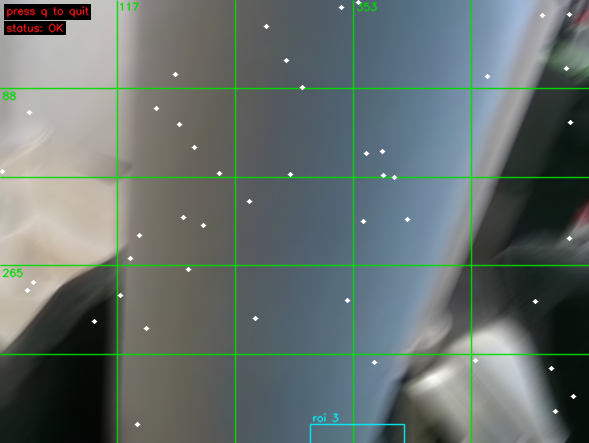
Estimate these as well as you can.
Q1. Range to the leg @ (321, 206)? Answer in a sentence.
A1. The leg @ (321, 206) sits 5.2 cm from the camera.

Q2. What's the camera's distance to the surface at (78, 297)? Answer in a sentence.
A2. The camera sees the surface at (78, 297) at a depth of 7.0 cm.

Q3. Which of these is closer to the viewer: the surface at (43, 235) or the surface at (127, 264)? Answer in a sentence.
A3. Between the surface at (43, 235) and the surface at (127, 264), the one more in the foreground is the surface at (127, 264).

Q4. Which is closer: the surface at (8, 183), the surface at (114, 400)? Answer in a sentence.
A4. When the surface at (8, 183) and the surface at (114, 400) are compared by distance to the camera, the closer is the surface at (114, 400).

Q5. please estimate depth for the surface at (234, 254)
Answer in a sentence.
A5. From the viewpoint of this photo, the surface at (234, 254) is 5.5 cm away.

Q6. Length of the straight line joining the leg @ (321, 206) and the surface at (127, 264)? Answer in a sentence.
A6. The direct distance between the leg @ (321, 206) and the surface at (127, 264) works out to 2.4 cm.

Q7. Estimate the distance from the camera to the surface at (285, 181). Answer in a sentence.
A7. In camera coordinates, the surface at (285, 181) has a depth of 5.1 cm.

